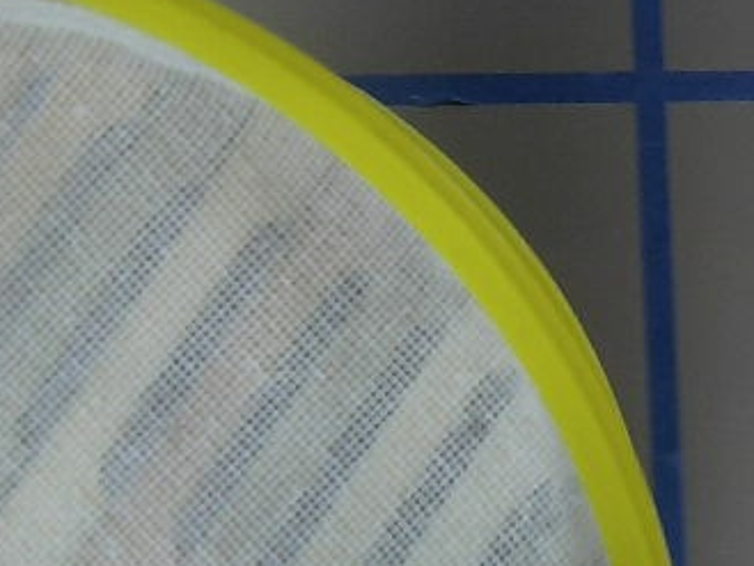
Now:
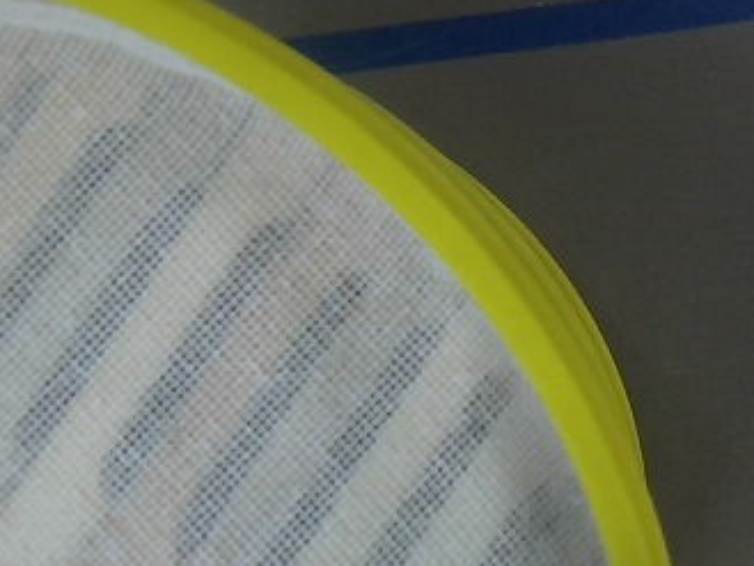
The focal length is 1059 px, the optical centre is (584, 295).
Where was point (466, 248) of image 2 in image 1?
moved
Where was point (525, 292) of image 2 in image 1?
moved
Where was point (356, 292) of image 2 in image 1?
moved
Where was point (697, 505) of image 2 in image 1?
out of view
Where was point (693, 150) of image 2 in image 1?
out of view
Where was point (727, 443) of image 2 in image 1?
out of view
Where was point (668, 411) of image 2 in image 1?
out of view
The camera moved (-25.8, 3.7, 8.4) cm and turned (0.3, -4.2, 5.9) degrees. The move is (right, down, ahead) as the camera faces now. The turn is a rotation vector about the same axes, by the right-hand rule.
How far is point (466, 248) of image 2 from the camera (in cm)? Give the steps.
In image 1: it moved, so can't triangulate
Depth: about 13.3 cm
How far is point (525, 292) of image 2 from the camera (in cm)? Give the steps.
In image 1: it moved, so can't triangulate
Depth: about 13.6 cm
